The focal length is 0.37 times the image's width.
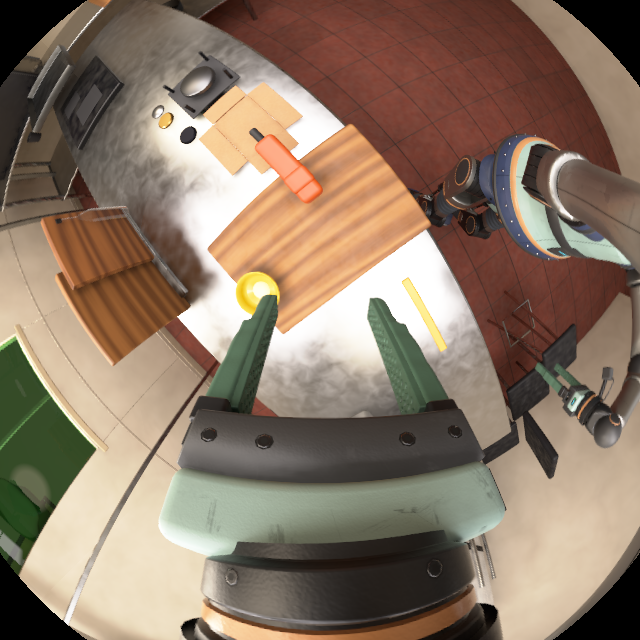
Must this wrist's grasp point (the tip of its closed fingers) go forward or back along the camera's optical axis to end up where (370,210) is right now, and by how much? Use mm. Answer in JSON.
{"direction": "forward", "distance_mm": 369}

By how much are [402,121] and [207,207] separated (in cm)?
137.4

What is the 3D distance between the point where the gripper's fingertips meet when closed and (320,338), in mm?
554

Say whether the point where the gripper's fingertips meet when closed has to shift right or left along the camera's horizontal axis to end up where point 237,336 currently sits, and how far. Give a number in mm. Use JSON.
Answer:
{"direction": "left", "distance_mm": 43}

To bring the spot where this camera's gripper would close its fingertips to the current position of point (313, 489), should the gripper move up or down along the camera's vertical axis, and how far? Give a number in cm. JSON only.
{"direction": "down", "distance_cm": 4.6}

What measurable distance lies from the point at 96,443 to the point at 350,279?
1602mm

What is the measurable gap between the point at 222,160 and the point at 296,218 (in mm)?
281

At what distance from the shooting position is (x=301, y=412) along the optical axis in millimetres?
848

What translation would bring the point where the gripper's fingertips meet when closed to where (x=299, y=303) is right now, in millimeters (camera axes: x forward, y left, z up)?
(478, 58, 35)

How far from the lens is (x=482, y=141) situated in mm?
1057

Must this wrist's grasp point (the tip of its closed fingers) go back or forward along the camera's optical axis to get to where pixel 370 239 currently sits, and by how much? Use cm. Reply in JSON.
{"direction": "forward", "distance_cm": 39.8}

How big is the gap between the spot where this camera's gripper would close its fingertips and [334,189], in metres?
0.471

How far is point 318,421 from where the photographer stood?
0.197 ft

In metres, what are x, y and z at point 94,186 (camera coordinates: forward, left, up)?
(0.533, 0.897, 0.531)

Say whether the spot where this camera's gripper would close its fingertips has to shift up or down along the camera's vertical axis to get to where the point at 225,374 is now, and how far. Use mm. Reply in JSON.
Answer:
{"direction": "down", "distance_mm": 31}

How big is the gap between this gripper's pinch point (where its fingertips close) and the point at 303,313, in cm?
49.2

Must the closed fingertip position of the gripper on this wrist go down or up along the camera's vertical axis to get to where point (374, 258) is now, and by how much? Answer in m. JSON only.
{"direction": "up", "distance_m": 0.147}

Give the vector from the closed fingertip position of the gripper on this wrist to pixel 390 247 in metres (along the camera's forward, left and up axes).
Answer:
(0.401, -0.177, 0.174)

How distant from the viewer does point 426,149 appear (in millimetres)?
1155

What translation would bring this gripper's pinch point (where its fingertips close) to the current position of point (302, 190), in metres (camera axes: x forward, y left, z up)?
(0.261, 0.037, 0.249)
